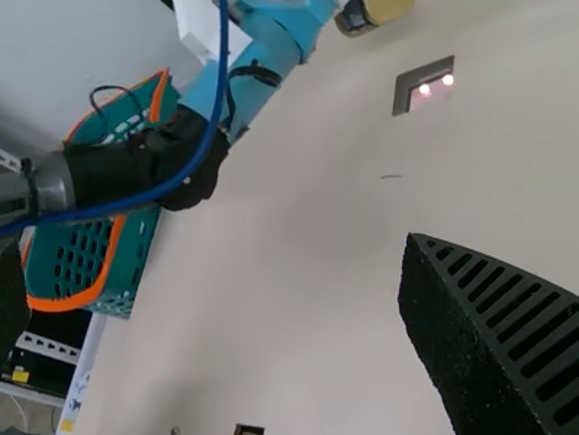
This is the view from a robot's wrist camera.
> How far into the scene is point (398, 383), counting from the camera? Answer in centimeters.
Approx. 44.5 cm.
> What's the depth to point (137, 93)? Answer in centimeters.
Approx. 93.1 cm.
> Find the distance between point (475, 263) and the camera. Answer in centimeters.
Approx. 10.1 cm.
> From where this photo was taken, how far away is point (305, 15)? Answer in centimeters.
Approx. 47.1 cm.
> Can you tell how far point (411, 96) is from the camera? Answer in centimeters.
Approx. 57.5 cm.
